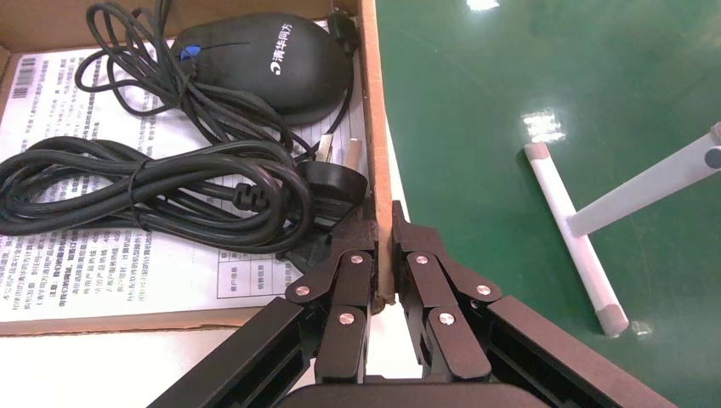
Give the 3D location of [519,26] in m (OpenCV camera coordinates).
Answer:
(0.419, -0.486, 0.986)

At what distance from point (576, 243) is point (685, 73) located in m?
0.609

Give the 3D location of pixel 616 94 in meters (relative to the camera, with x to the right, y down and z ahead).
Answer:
(0.652, -0.291, 0.942)

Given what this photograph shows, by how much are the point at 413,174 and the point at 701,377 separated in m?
0.702

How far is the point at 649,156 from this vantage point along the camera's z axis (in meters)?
0.891

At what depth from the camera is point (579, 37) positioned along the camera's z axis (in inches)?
38.90

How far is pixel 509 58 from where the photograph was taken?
0.953 meters

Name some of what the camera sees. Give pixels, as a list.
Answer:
- printed sheet (102,273)

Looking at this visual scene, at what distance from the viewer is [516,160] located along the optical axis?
0.867 meters

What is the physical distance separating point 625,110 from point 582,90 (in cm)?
11.7

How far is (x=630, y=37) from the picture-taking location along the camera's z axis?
1.000 metres

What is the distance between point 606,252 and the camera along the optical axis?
807 mm

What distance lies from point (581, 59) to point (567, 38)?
0.069 metres

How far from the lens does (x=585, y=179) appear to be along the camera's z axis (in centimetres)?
86.3

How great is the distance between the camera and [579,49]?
977 mm
